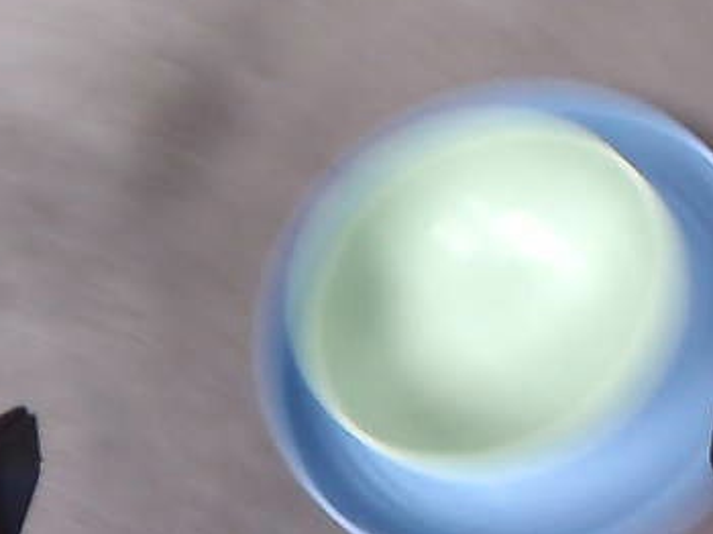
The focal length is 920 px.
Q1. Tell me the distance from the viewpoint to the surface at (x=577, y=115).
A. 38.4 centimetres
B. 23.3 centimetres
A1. A. 38.4 centimetres

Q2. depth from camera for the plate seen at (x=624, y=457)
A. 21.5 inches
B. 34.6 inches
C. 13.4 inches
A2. C. 13.4 inches

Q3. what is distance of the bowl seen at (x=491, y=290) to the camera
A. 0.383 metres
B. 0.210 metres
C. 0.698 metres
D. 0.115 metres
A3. A. 0.383 metres

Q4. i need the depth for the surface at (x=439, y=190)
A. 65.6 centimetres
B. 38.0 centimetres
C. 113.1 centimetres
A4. B. 38.0 centimetres

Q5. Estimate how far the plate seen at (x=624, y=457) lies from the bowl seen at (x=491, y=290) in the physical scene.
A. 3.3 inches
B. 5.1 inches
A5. A. 3.3 inches

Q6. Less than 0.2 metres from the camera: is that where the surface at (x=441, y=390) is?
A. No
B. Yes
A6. A. No

